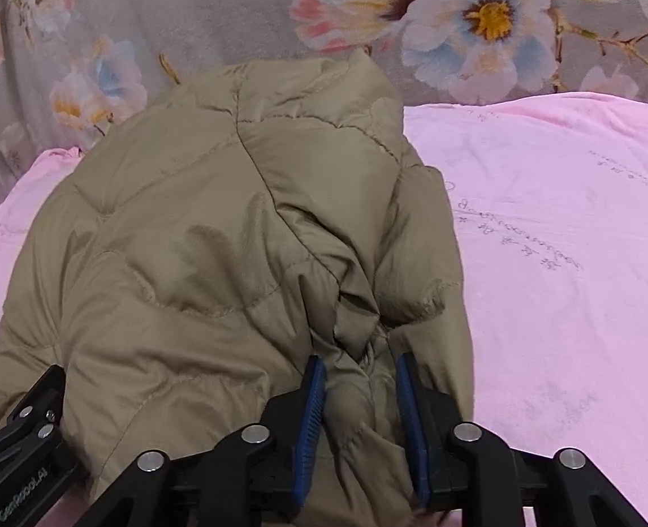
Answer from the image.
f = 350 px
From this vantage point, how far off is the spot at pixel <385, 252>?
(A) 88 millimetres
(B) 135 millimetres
(B) 135 millimetres

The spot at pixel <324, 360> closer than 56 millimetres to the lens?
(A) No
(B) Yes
(A) No

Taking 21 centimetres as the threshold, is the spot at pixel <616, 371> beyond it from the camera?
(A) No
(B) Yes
(A) No

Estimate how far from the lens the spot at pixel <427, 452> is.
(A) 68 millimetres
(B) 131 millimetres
(A) 68 millimetres

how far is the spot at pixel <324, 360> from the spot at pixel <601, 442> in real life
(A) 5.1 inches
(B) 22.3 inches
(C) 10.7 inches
(A) 5.1 inches

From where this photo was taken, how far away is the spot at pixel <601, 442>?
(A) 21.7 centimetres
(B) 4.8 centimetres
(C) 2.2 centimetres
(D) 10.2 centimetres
(D) 10.2 centimetres

